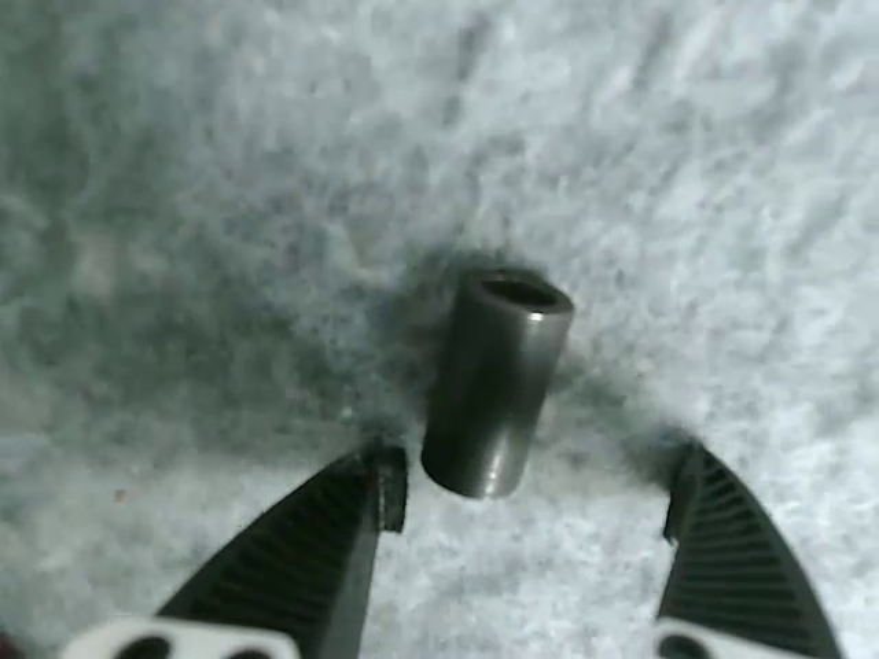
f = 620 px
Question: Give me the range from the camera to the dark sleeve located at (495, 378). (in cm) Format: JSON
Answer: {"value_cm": 10.4}

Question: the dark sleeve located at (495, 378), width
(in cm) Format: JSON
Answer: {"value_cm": 1.9}

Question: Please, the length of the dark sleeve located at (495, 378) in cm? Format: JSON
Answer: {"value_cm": 4.3}

